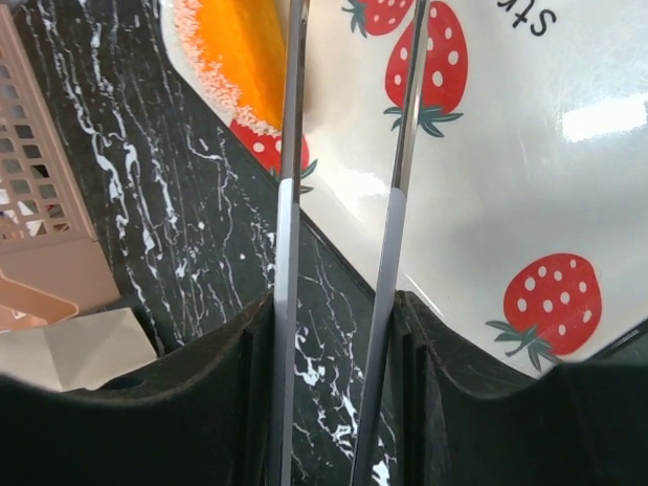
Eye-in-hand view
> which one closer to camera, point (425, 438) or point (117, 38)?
Point (425, 438).
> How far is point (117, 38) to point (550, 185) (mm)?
Approx. 358 mm.
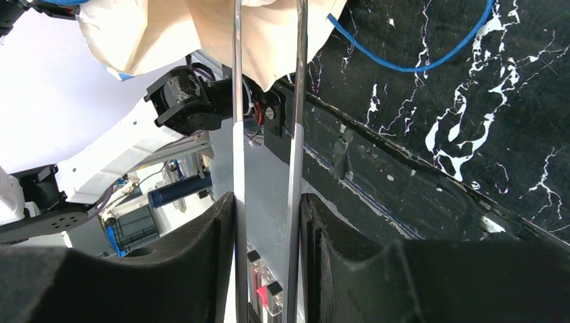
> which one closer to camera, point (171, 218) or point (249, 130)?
Point (249, 130).
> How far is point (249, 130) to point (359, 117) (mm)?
Approx. 291 mm.
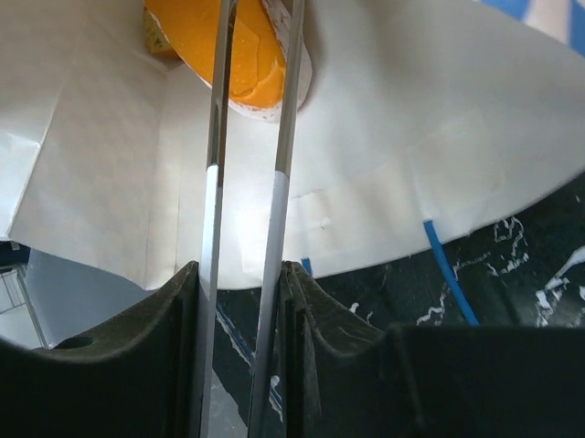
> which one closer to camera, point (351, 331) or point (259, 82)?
Point (351, 331).
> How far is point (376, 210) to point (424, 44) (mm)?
Approx. 95 mm.
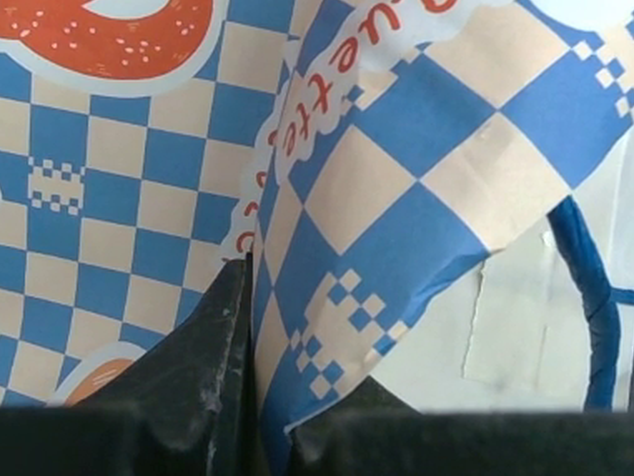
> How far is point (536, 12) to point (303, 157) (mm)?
Approx. 35 mm.
